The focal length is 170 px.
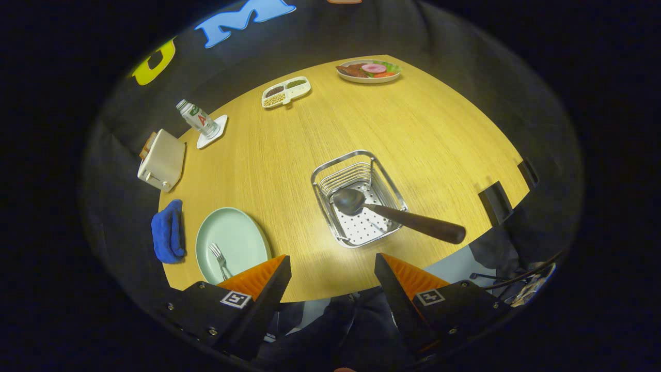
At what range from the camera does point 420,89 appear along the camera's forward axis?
13.23 inches

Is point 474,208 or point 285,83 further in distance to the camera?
point 285,83

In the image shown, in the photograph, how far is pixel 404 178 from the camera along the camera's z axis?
254 mm

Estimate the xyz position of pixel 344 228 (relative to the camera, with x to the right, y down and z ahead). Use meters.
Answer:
(0.015, 0.059, 0.240)

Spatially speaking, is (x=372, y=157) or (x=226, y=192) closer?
(x=372, y=157)

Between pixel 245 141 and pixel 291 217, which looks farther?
pixel 245 141

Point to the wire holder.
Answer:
(367, 230)

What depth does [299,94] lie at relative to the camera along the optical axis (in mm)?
386

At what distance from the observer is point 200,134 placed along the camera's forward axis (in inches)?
17.41

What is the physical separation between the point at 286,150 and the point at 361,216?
0.214m

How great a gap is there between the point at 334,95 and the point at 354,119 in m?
0.127

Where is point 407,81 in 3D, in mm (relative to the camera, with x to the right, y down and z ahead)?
(214, -376, 358)

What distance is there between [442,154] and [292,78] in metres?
0.579

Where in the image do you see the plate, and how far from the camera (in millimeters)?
(232, 243), 266 millimeters

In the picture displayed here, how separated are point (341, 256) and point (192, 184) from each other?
18.34 inches

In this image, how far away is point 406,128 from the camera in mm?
290

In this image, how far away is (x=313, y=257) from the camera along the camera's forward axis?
0.238 metres

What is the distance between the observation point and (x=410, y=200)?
239 millimetres

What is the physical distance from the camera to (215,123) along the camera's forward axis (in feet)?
1.339
